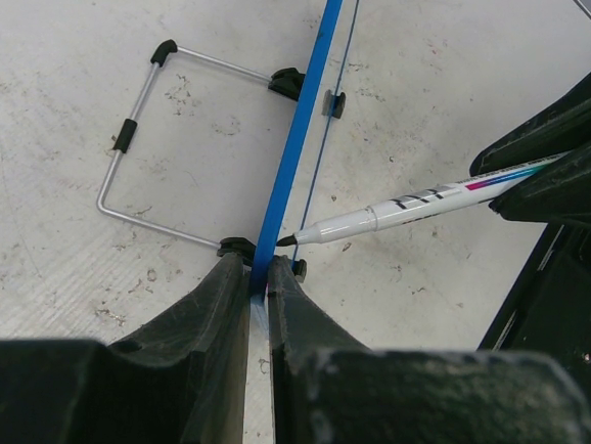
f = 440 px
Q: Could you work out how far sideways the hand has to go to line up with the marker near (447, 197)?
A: Maybe 0.068 meters to the right.
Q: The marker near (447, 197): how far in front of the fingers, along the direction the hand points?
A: 0.024 meters.
